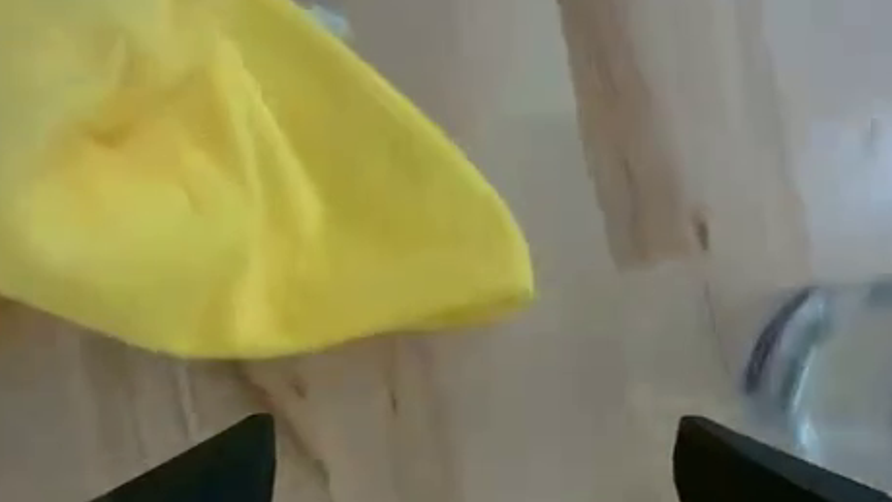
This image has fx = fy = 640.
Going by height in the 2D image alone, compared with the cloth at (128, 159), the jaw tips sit lower.
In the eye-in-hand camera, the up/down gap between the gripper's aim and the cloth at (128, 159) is 0.038 m up.
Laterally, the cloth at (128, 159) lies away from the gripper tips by 0.115 m to the left.
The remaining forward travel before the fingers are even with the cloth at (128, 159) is 0.129 m.
